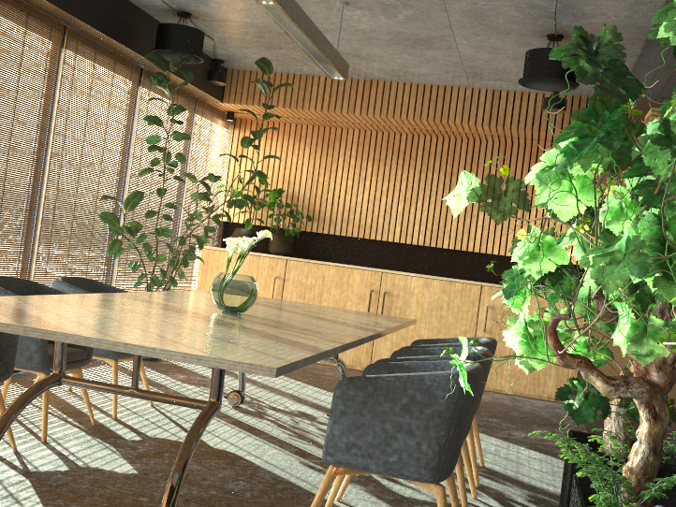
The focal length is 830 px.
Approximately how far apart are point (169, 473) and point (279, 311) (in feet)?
4.86

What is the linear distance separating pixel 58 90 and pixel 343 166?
4.60m

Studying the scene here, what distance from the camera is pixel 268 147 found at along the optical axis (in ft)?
37.0

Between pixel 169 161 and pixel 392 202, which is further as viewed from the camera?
pixel 392 202

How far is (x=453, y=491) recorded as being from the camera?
417 centimetres

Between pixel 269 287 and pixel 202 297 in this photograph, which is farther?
pixel 269 287

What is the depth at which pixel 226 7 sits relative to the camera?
24.7 feet

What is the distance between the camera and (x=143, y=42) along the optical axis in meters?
8.10

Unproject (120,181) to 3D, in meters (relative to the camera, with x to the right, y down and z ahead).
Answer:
(-2.24, -0.75, 8.52)

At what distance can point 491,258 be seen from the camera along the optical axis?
35.3ft

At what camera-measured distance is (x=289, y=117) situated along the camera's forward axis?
35.3 ft

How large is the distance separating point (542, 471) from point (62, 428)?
11.1 feet

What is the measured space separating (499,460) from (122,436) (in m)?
2.76

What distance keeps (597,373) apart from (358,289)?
27.5ft

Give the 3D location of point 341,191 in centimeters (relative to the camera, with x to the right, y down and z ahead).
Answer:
(4, -83, 1103)

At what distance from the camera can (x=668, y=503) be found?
2106mm

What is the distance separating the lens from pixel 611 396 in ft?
6.44

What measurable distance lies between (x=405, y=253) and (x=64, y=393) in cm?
547

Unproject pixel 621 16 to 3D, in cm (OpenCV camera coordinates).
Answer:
(220, -184, 642)

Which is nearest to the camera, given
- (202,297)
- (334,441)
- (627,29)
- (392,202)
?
(334,441)

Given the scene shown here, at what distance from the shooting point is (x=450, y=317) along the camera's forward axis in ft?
33.0

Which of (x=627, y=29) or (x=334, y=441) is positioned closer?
(x=334, y=441)

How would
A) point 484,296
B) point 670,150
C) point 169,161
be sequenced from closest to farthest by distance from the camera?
point 670,150, point 169,161, point 484,296
